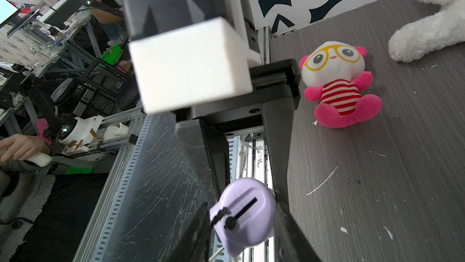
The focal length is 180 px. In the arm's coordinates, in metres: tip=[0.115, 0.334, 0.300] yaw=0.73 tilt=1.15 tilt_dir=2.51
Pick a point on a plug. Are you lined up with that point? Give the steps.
Plug: at (229, 222)
Going straight down, the gripper lands at: (255, 214)
Offset right in the picture: about -0.014 m
Offset up in the picture: about -0.004 m
Picture right, in the arm's axes = (cos(yaw), sin(yaw)) = (cos(0.73), sin(0.73)) = (0.745, 0.667)
Picture up, in the arm's axes = (-sin(yaw), cos(yaw)) = (-0.667, 0.745)
Move = offset right * picture right + offset up * picture up = -0.014 * (0.745, 0.667) + (-0.004) * (-0.667, 0.745) = (-0.008, -0.012) m
New position = tip + move = (0.115, 0.334) + (-0.008, -0.012) = (0.107, 0.322) m
Distance to move = sqrt((-0.008)^2 + (-0.012)^2) = 0.014 m
Lined up (within 0.02 m)? 0.014 < 0.02, so yes
